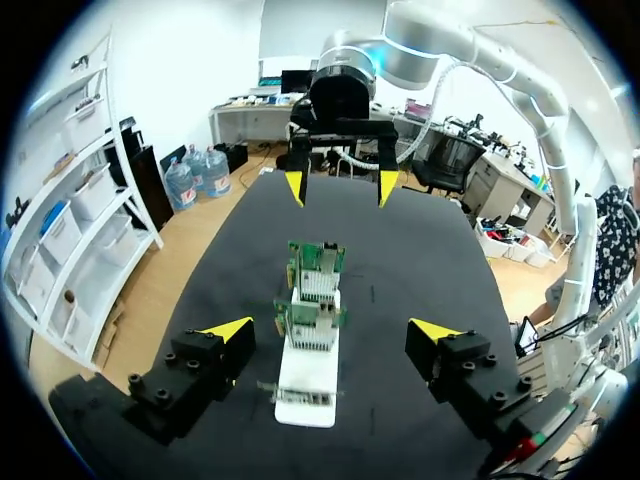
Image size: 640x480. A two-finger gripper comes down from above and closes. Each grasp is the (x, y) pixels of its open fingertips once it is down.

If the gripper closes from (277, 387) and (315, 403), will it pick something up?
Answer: No

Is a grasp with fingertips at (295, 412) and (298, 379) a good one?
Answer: Yes

